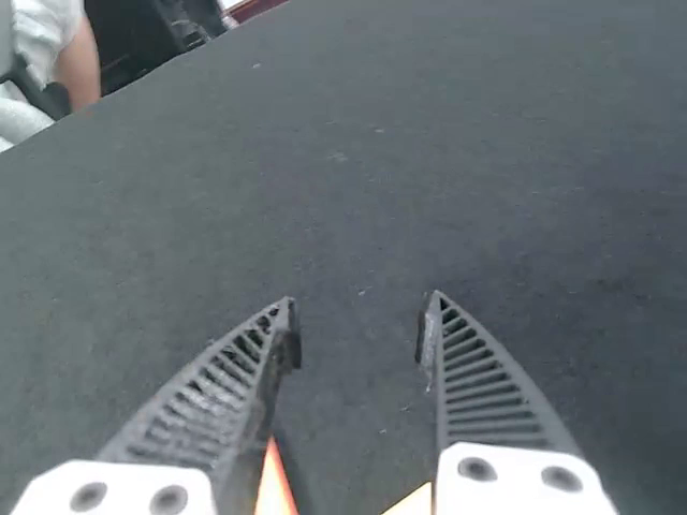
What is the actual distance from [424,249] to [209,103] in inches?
7.32

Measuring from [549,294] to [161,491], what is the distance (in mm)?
176

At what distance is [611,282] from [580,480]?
5.82 inches

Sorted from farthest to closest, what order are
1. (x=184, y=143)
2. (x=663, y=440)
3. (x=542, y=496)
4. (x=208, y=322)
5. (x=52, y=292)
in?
(x=184, y=143), (x=52, y=292), (x=208, y=322), (x=663, y=440), (x=542, y=496)

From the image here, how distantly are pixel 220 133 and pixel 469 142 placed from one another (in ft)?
0.502

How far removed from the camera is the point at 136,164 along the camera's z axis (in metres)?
0.313

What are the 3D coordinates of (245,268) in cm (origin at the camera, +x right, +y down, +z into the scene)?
(-4.7, 1.0, 25.0)

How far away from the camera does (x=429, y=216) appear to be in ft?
0.788

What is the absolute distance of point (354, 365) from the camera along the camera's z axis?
0.208 m

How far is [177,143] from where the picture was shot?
1.028 feet

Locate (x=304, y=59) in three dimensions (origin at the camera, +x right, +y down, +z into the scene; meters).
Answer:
(-0.022, -0.127, 0.326)

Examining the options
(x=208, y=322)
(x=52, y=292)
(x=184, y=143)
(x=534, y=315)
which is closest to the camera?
(x=534, y=315)

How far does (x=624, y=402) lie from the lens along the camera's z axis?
0.176 meters

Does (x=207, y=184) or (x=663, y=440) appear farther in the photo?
(x=207, y=184)

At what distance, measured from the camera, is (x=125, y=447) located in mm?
82

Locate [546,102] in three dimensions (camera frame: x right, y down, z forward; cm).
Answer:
(11.0, -7.8, 25.7)

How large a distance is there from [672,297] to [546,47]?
0.160 metres

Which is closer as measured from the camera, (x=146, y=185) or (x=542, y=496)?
(x=542, y=496)

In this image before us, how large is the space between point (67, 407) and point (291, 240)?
0.438ft

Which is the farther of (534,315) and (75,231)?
(75,231)

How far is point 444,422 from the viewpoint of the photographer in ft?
0.289

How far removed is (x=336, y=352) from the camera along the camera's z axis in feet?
0.698

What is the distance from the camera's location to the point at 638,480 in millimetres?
163
